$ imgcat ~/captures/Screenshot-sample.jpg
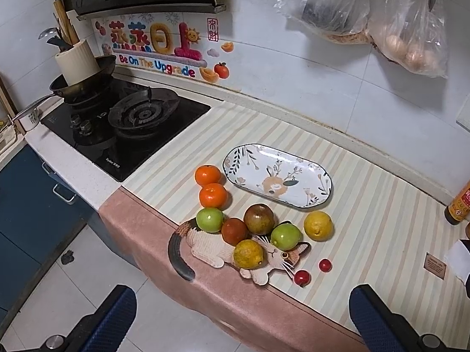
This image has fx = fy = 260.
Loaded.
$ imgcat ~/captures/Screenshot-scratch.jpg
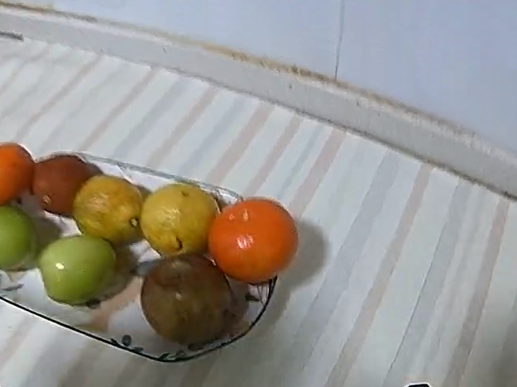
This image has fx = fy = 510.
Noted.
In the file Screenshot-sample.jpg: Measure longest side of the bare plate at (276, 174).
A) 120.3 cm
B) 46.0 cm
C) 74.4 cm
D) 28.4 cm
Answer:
D
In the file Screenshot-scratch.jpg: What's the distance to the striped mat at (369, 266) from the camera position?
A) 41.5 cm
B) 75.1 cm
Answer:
A
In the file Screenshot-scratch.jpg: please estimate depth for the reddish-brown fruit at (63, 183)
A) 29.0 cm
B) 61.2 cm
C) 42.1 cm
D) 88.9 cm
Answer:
C
